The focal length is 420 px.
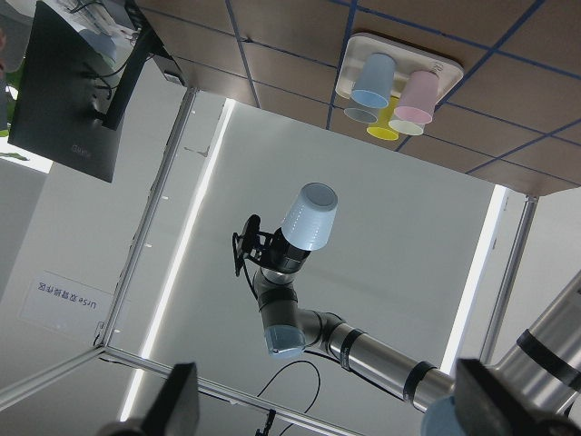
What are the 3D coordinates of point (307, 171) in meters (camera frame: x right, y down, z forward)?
(0.089, -0.279, 2.511)

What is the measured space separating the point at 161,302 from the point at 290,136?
124.4 centimetres

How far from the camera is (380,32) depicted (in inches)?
29.22

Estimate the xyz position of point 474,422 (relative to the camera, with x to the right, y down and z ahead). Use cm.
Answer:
(5.6, 6.3, 13.0)

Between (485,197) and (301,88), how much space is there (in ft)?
5.743

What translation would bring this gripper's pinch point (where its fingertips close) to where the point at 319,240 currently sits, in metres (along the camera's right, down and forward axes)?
(0.036, -0.018, 0.594)

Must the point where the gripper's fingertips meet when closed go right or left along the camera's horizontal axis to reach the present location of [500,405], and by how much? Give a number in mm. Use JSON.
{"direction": "right", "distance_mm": 45}

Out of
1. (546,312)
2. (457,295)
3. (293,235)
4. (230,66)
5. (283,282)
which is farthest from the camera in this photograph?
(457,295)

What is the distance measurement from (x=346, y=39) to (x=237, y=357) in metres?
2.057

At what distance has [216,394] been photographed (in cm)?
132.4

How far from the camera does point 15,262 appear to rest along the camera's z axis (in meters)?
2.526

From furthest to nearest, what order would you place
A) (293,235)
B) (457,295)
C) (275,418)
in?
(457,295), (275,418), (293,235)

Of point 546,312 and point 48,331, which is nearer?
point 546,312

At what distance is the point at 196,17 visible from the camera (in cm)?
91.7

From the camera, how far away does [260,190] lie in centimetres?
251.6

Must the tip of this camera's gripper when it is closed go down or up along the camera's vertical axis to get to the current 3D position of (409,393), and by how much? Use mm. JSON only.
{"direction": "down", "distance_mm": 246}

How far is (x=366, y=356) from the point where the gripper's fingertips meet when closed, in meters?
0.694

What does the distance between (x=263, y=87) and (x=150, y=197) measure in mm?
515

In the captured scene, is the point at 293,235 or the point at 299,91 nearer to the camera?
the point at 293,235

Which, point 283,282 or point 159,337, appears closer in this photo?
point 283,282

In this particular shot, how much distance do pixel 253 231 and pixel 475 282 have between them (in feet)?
6.460

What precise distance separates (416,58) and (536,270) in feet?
6.816

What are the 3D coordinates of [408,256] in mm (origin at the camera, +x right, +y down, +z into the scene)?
(672, 224, 2454)

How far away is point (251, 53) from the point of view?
39.50 inches

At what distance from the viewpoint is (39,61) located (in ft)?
3.062

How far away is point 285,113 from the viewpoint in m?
1.372

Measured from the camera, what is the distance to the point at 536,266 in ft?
7.877
